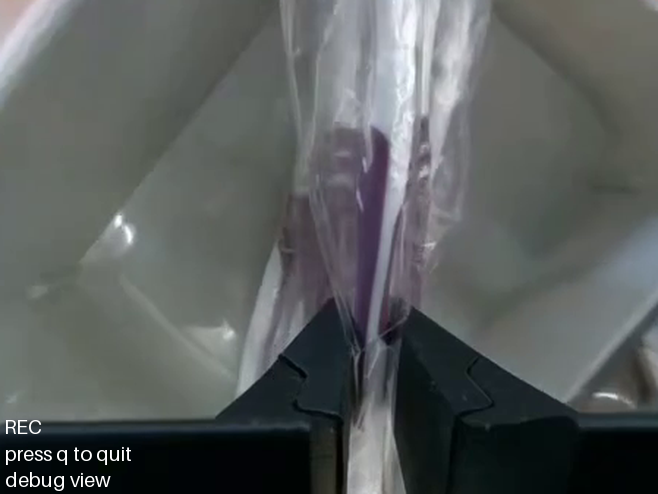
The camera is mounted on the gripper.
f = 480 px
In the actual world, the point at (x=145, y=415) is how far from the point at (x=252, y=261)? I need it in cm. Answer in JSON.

{"result_cm": 6.6}

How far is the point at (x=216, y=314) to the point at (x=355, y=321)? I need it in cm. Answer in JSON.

{"result_cm": 8.8}

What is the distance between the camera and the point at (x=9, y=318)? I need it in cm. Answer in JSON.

{"result_cm": 15.2}

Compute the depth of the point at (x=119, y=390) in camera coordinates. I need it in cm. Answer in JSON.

{"result_cm": 16.7}

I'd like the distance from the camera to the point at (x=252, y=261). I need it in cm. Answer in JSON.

{"result_cm": 16.5}

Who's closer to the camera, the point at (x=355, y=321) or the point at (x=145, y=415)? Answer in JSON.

{"result": "point at (x=355, y=321)"}

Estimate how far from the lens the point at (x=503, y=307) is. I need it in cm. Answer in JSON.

{"result_cm": 16.3}

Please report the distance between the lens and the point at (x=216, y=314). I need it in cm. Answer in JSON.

{"result_cm": 16.7}

